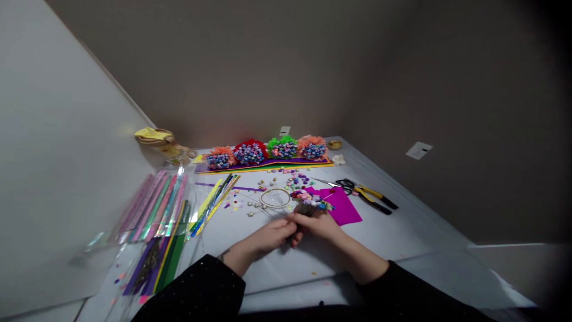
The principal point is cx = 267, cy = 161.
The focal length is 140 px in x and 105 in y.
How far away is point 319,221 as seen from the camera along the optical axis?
0.278 m

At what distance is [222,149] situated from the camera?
0.488 metres

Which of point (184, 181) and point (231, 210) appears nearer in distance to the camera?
point (231, 210)

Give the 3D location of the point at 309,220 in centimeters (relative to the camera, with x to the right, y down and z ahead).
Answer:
(8.2, 15.5, 27.7)

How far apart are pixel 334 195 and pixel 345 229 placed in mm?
112

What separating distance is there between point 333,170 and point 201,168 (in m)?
0.468

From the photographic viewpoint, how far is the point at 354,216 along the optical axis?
14.96 inches

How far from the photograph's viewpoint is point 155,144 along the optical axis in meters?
0.422

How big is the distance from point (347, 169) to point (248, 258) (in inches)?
18.55

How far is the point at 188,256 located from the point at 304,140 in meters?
0.550

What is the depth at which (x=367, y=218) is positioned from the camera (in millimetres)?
376

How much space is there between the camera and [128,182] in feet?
1.406

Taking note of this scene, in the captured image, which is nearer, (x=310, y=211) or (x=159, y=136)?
(x=310, y=211)

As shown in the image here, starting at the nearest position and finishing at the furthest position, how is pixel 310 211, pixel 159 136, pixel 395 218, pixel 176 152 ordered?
1. pixel 310 211
2. pixel 395 218
3. pixel 159 136
4. pixel 176 152

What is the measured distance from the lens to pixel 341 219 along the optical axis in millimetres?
372

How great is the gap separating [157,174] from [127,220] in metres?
0.192

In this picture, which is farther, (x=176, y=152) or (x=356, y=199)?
(x=176, y=152)

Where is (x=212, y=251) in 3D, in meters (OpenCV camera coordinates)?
(-0.125, 0.276, 0.322)

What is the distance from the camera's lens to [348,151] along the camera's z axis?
1.957 ft

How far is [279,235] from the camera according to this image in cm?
26.9

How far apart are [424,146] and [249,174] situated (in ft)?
1.728

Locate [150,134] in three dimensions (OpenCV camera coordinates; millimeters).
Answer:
(-349, -108, 420)

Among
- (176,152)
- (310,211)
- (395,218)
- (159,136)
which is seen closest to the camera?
(310,211)
